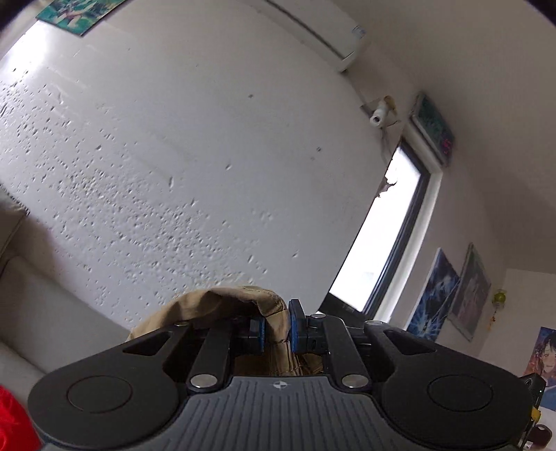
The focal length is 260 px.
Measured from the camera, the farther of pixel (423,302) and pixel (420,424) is pixel (423,302).
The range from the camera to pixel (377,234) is 1.4 metres.
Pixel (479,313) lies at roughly 2.0 metres from the camera.
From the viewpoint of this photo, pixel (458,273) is 1.7 metres away.
